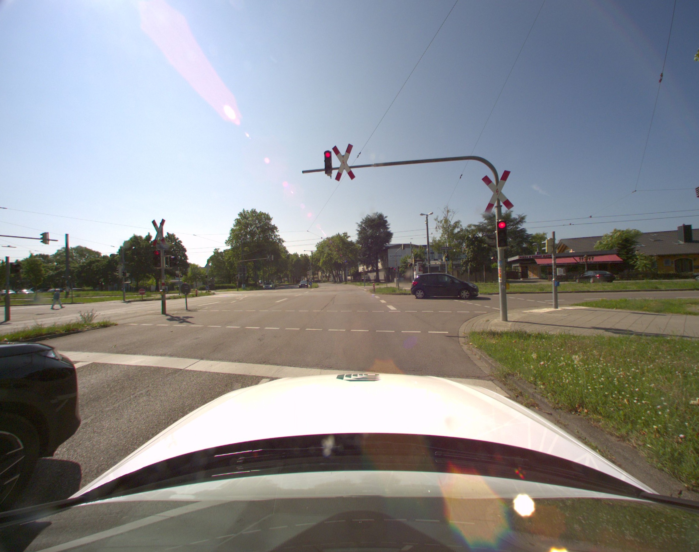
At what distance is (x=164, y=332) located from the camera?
7.70 metres

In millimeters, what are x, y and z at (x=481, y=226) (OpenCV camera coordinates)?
(33637, -12529, 69081)

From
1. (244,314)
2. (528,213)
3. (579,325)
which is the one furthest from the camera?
(528,213)

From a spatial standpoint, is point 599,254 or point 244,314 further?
point 599,254

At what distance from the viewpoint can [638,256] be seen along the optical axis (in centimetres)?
3511

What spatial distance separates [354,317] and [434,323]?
120 inches

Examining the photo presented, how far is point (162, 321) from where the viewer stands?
9886 millimetres

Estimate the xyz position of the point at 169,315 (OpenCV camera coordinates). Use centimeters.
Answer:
(-836, 184, 1183)

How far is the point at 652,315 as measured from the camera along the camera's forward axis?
8.72 m

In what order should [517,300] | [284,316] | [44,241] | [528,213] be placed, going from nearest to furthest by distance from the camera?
[284,316]
[517,300]
[44,241]
[528,213]

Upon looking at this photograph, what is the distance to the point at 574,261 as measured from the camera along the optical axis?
3722 cm

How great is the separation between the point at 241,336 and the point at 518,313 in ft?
31.6

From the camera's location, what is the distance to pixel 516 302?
44.1ft

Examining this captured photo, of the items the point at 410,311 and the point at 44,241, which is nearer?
the point at 410,311

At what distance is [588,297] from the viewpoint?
46.2 feet

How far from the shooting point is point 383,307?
12.5m

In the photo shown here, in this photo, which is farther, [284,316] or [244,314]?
[244,314]

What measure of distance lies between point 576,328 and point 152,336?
11339 mm

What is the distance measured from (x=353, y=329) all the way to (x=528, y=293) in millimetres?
14350

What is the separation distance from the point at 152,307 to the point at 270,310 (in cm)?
1104

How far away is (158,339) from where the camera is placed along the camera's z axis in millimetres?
6775

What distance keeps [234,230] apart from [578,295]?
59.5 m

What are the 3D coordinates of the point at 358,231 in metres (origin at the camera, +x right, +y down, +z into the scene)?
(1.17, -11.52, 70.26)
